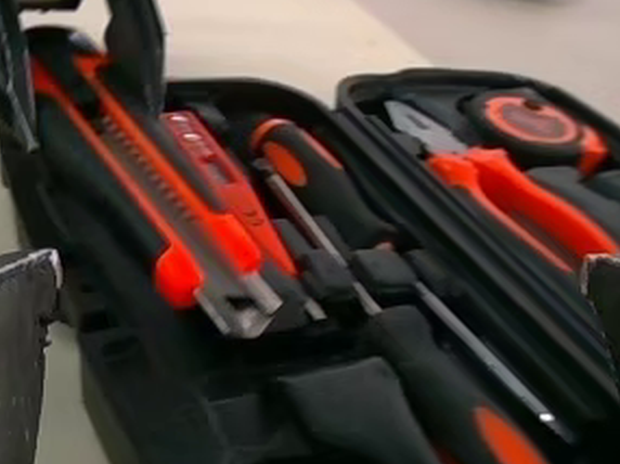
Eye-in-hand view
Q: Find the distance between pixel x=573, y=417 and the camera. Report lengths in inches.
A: 9.9
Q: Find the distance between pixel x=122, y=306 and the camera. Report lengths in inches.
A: 9.2
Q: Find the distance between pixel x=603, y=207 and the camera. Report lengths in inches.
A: 13.8
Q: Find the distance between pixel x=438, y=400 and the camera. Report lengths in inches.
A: 9.3
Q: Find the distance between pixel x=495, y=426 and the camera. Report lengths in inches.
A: 9.0
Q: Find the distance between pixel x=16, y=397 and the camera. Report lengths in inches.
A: 3.3
